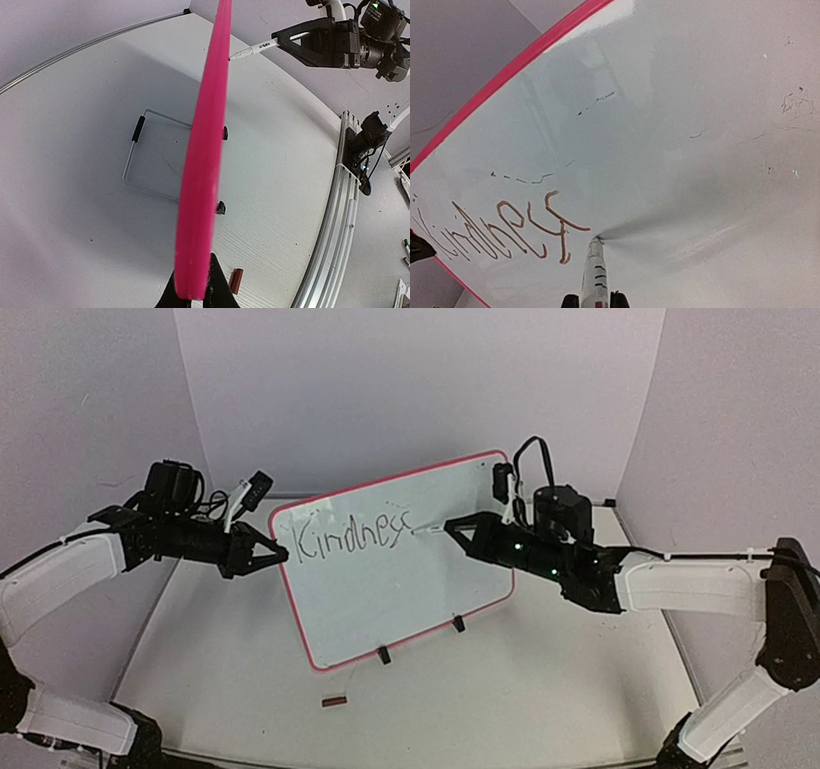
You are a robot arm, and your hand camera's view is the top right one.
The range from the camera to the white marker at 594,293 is 9.8cm.
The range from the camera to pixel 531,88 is 12.4cm.
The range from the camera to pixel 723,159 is 11.8cm.
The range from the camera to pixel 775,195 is 11.9cm.
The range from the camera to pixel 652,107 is 11.4cm.
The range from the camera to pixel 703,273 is 15.6cm.
